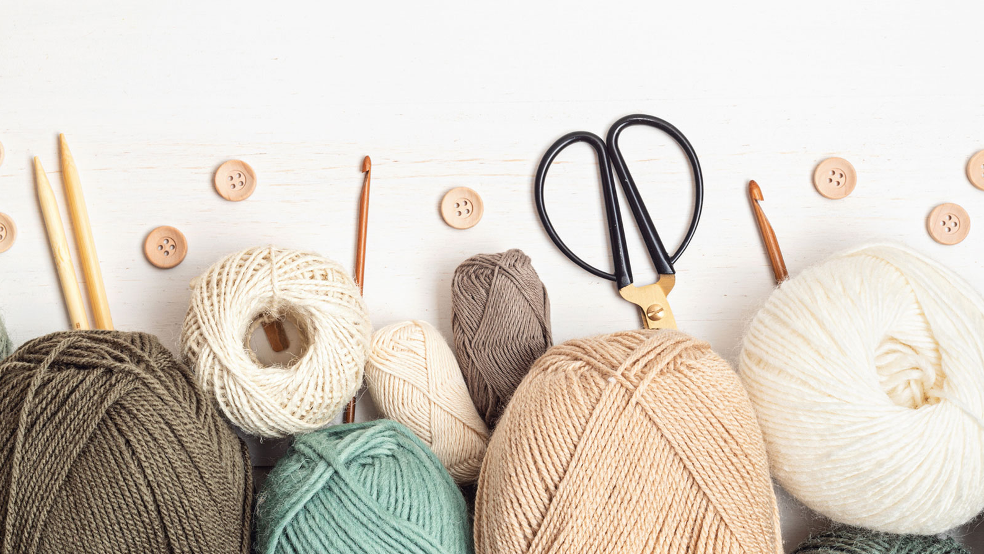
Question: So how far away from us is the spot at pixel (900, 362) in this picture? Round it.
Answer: ~29 centimetres

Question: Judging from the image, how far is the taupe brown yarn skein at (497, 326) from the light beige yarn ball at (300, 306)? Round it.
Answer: ~7 centimetres

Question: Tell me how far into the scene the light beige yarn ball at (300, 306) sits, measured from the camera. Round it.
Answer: ~29 centimetres

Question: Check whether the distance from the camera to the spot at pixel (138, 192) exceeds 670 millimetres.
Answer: no

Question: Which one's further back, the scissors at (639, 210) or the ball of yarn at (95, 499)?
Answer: the scissors

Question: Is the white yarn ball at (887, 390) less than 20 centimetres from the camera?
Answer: no

